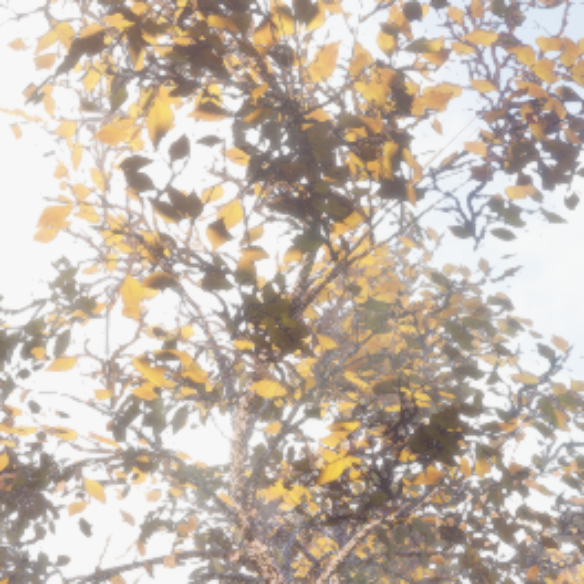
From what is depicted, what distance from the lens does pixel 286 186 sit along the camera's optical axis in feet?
65.6

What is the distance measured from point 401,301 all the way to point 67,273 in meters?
10.7

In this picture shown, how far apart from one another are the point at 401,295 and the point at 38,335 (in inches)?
435

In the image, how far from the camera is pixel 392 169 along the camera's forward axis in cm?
1999

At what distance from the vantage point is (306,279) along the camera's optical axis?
76.8 feet

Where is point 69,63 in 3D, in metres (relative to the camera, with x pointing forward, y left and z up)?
(17.95, 5.40, 5.24)

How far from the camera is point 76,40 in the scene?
57.7 feet

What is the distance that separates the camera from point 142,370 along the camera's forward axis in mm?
16583

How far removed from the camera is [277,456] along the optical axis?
26566 millimetres

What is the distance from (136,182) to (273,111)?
13.7 ft

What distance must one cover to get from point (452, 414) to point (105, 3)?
13.5 metres

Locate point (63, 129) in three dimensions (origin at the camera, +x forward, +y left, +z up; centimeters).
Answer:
(2310, 728, 487)

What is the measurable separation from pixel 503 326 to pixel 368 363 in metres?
12.2

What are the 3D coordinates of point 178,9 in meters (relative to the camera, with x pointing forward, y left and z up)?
(18.50, 2.86, 6.42)

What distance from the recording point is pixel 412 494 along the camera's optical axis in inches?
1143

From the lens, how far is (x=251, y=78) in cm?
2045

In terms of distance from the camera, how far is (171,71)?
17.5 meters
